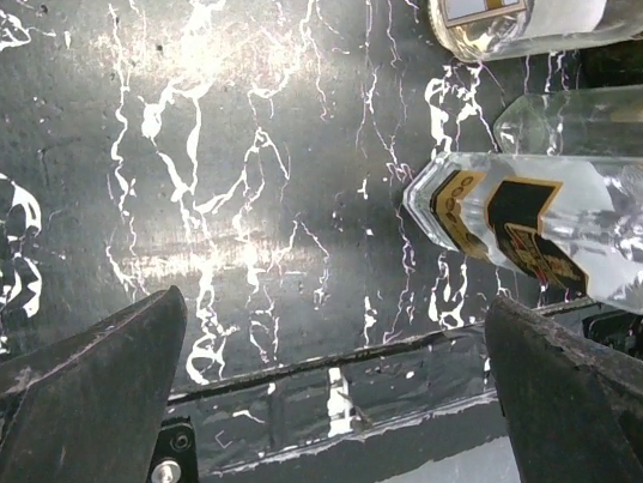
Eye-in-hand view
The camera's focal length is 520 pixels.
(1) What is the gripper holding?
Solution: Nothing
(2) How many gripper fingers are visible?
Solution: Two
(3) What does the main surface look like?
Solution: It is a dark, shiny surface with irregular white marbled streaks.
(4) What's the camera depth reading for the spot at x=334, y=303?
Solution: 40.8 cm
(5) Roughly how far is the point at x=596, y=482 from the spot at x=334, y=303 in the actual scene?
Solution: 32.7 cm
